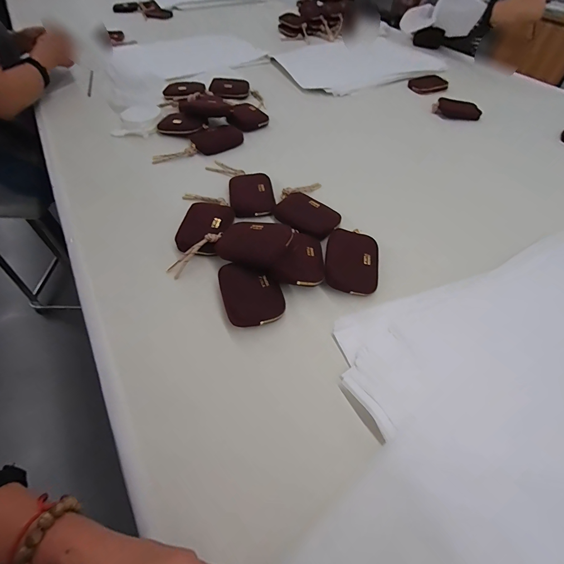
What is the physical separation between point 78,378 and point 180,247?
4.050ft

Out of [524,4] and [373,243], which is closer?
[373,243]

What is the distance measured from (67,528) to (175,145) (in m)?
0.677

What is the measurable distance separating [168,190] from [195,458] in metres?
0.480

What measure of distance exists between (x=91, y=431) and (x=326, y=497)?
1469 mm

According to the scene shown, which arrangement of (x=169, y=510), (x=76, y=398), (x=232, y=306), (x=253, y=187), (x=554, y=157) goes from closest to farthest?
1. (x=169, y=510)
2. (x=232, y=306)
3. (x=253, y=187)
4. (x=554, y=157)
5. (x=76, y=398)

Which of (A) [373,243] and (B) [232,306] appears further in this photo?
(A) [373,243]

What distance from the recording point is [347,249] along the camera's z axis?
489 millimetres

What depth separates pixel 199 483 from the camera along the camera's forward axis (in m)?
0.351

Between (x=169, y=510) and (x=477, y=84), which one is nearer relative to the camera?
(x=169, y=510)

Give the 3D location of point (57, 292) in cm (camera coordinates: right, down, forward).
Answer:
(-98.0, 4.5, 136.4)

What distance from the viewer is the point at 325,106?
88.0cm

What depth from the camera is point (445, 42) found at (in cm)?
116.7

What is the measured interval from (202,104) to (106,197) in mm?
336

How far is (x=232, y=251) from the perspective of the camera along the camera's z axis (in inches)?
19.38

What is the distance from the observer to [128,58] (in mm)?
955

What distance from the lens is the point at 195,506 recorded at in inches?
13.25

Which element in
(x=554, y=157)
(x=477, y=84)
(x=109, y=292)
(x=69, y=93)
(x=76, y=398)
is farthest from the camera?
(x=76, y=398)

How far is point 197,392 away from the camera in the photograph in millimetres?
411

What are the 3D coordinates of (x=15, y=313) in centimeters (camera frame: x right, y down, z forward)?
(-114.4, 13.5, 134.6)

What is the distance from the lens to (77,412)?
4.544ft

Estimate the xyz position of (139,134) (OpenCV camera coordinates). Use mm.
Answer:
(-332, -345, 730)

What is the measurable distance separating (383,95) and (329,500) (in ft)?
3.256
